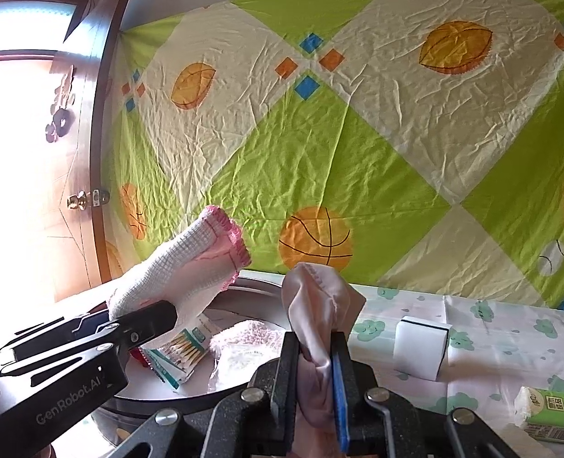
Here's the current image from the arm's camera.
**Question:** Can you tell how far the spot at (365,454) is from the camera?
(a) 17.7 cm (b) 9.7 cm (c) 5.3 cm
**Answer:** c

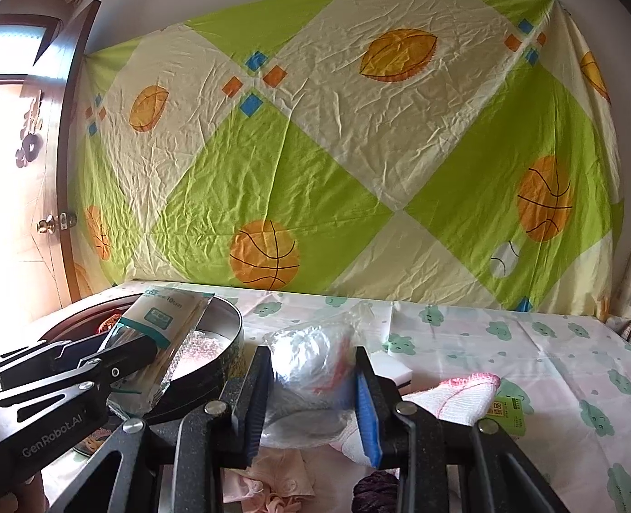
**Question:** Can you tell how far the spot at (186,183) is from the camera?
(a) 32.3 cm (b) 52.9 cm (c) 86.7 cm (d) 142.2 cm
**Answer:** b

